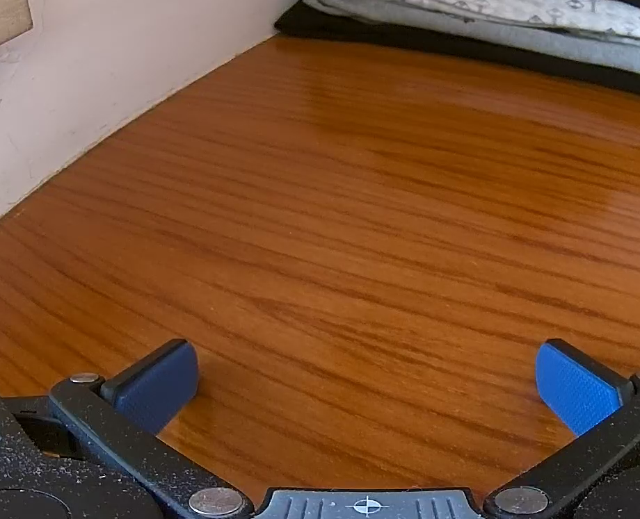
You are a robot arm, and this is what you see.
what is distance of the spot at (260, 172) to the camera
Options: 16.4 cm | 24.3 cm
24.3 cm
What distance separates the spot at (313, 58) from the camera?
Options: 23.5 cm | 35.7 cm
35.7 cm
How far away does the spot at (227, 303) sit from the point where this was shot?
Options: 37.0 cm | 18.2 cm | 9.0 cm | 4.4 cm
18.2 cm
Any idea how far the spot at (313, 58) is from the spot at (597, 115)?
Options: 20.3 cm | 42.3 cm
20.3 cm
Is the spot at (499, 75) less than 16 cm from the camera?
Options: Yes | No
No
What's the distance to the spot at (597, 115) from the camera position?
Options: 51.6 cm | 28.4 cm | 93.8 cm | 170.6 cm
28.4 cm
